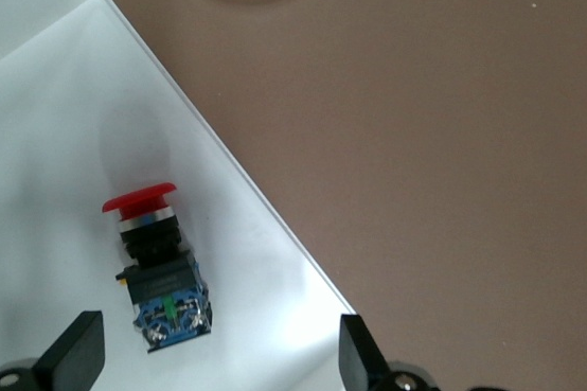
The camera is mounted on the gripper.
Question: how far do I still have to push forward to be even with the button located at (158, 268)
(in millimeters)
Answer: Looks like 38 mm.

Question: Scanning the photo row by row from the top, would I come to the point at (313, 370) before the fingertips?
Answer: No.

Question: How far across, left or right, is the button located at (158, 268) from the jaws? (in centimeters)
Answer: It's 3.5 cm to the left.

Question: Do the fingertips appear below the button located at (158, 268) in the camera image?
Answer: Yes.

